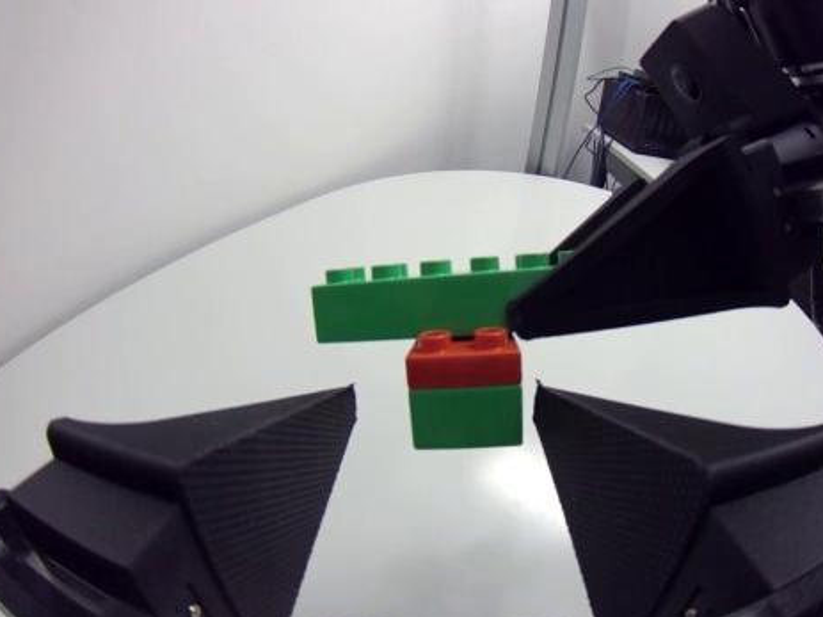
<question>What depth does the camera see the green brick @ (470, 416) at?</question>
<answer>4.2 in</answer>
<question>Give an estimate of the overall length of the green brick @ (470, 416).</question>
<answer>1.2 in</answer>
